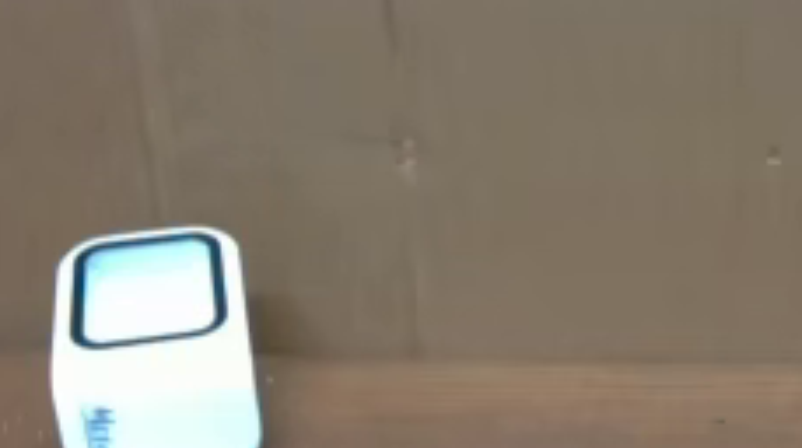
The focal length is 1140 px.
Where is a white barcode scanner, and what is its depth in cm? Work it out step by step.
Location: (159, 421)
Opposite edges: (53, 370), (251, 346)
Apparent span = sqrt((251 - 53)^2 + (370 - 346)^2) = 199 px
Actual span: about 8.8 cm
Distance = focal length * actual span / apparent span = 1140 * 8.8 / 199 = 50.4 cm
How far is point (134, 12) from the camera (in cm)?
60.1
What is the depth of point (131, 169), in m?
0.64
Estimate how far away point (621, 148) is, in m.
0.59
